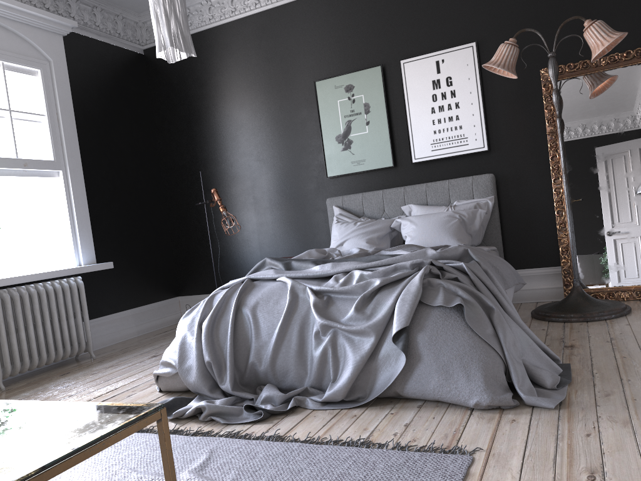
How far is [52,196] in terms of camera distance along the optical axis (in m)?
5.86

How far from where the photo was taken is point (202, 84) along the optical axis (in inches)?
267

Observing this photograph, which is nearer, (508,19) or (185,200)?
(508,19)

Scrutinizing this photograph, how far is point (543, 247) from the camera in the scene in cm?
536

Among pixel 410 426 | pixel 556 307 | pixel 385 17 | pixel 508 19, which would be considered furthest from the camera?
pixel 385 17

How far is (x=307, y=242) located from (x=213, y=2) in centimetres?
304

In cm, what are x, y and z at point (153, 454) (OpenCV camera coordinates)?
(-82, 99, 272)

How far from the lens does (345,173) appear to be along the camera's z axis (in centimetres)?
607

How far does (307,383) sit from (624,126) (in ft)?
12.2

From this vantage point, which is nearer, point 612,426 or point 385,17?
point 612,426

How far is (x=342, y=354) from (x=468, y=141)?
10.4 feet

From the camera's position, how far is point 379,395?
3100mm

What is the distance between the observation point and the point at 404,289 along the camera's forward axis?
124 inches

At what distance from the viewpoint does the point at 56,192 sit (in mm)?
5833

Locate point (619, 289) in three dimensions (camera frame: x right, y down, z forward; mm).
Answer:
(2651, 337, 4923)

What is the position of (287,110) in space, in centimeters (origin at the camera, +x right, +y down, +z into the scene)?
(-38, -161, 635)

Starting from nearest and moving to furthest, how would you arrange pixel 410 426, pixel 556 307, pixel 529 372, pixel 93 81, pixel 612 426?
pixel 612 426, pixel 410 426, pixel 529 372, pixel 556 307, pixel 93 81

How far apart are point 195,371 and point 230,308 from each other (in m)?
0.47

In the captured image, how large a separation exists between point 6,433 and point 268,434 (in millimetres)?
1486

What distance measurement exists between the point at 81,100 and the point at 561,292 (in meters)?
5.40

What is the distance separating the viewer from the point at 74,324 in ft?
17.3

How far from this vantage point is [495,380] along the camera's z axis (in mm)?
2784

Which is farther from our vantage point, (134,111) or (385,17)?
(134,111)
